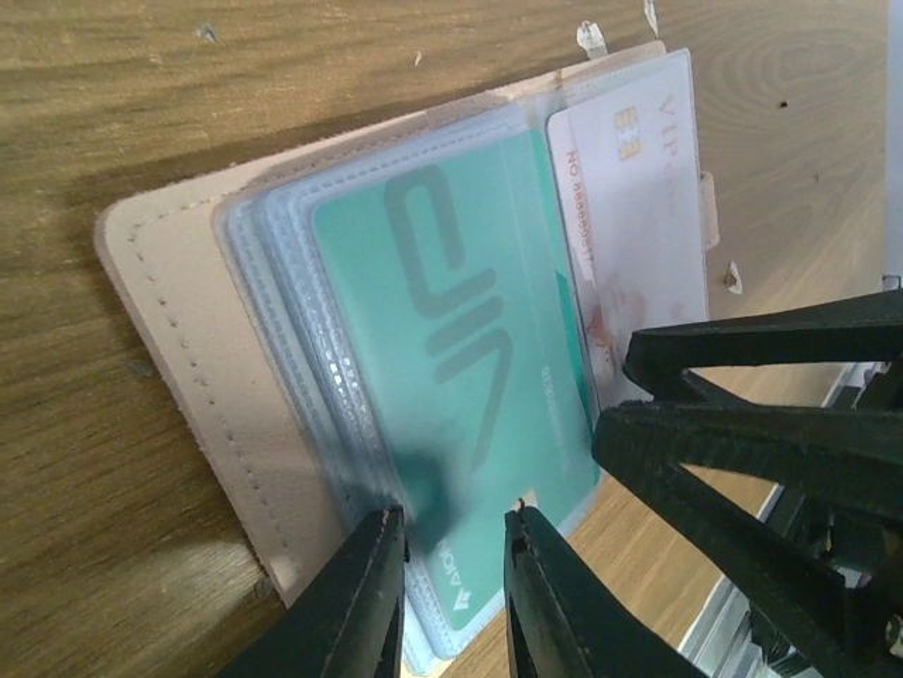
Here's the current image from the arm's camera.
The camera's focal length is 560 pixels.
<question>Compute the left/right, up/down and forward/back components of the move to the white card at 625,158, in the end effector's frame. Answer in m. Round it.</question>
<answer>Right 0.04 metres / up 0.05 metres / forward 0.07 metres</answer>
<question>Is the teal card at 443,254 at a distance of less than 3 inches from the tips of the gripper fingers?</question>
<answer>Yes</answer>
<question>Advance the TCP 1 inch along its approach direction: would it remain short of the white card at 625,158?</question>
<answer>Yes</answer>
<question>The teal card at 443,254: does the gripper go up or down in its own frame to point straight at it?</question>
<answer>Up</answer>
